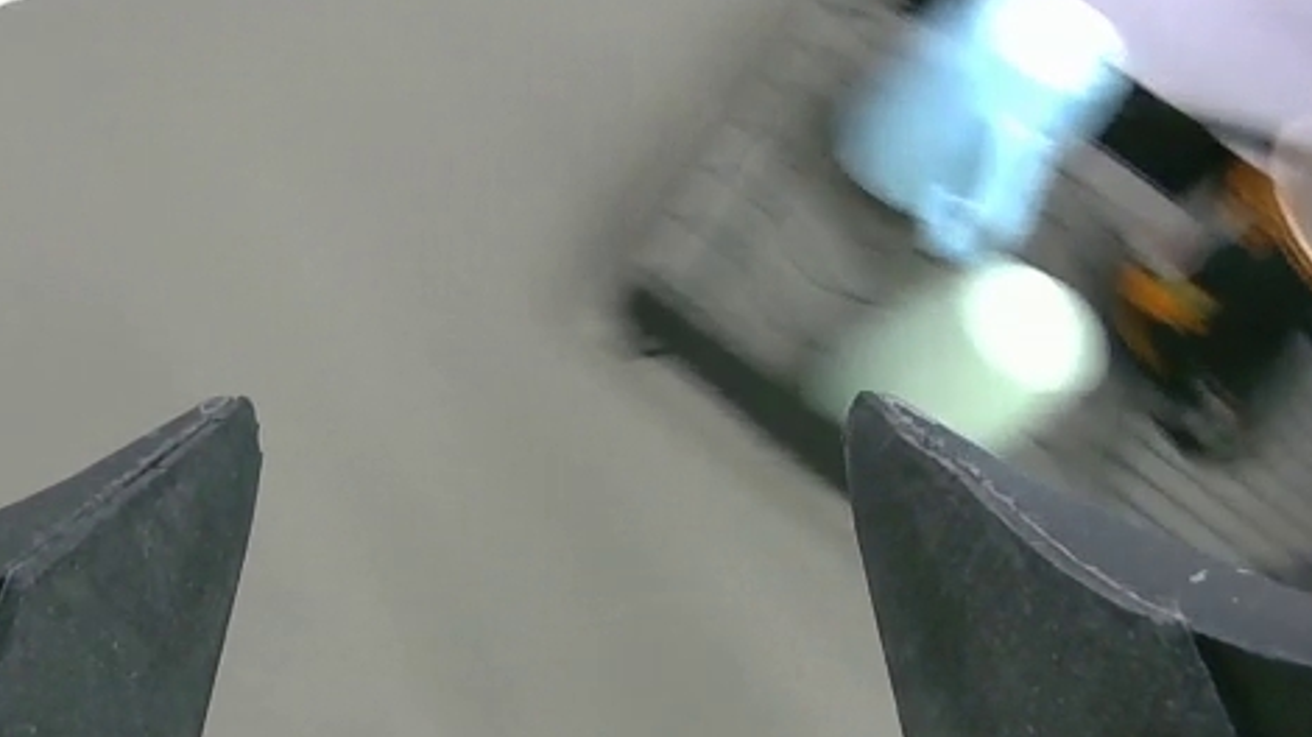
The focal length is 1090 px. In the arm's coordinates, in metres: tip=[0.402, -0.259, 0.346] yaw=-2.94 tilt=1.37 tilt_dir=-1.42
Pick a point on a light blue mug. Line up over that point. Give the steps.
Light blue mug: pixel (958, 132)
Where the gripper would land: (351, 703)
Gap right in the image: about 0.254 m
Gap up in the image: about 0.249 m
Image right, in the arm's axes = (cos(yaw), sin(yaw)) = (cos(-2.94), sin(-2.94)) = (-0.980, -0.200)
Image up, in the arm's axes = (-sin(yaw), cos(yaw)) = (0.200, -0.980)
Move = gap right * image right + gap up * image up = 0.254 * (-0.980, -0.200) + 0.249 * (0.200, -0.980) = (-0.199, -0.295) m
Target = tip + move = (0.402, -0.259) + (-0.199, -0.295) = (0.203, -0.554) m
Distance to move = sqrt((-0.199)^2 + (-0.295)^2) = 0.356 m
Lined up already (within 0.02 m)? 0.356 >= 0.02, so no
